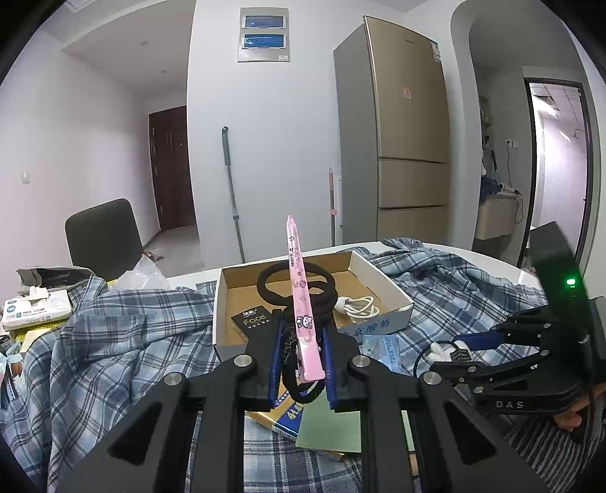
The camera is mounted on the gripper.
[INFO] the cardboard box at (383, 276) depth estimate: 336 mm
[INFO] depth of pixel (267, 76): 1105 mm
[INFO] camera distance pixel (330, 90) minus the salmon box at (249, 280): not found
